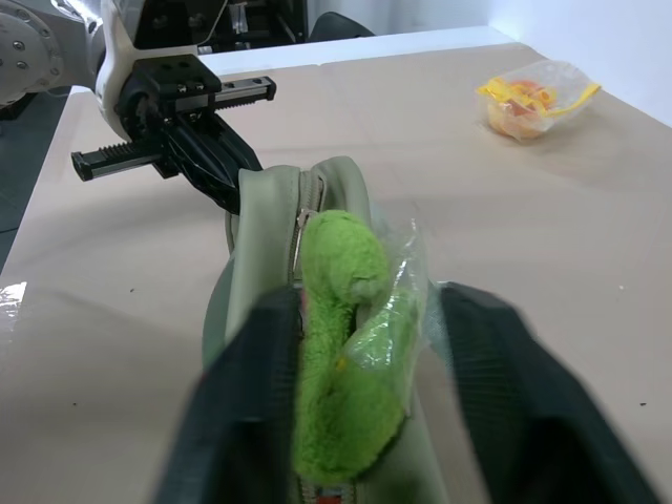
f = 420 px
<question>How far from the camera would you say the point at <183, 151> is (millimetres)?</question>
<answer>200 mm</answer>
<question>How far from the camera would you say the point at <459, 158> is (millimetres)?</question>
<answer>454 mm</answer>
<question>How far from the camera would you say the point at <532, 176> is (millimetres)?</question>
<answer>429 mm</answer>
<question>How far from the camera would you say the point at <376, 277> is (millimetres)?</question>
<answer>95 mm</answer>
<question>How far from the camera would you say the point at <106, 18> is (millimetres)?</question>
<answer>190 mm</answer>
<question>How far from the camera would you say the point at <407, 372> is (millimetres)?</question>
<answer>89 mm</answer>
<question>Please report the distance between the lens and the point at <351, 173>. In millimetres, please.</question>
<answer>151 mm</answer>
